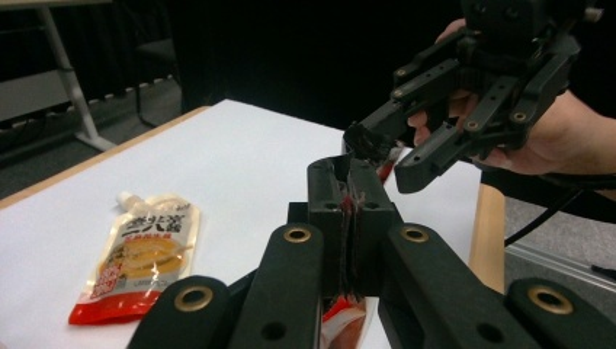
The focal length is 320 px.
i need the depth for the point at 500,42
Measure in cm. 20.0
Give me the depth of the red snack packet at 342,320. Measure in cm. 10.1
Need depth of the point at 243,288 from the camera. Measure in cm. 6.6
Out of the point at 147,165 and the point at 238,45, which one is the farther away? point at 238,45
At what distance from the camera does the point at 71,39 appear (cm)? 187.4
Report the point-to-point distance between the point at 500,42 and the red snack packet at 342,320. Measure in cm. 19.8
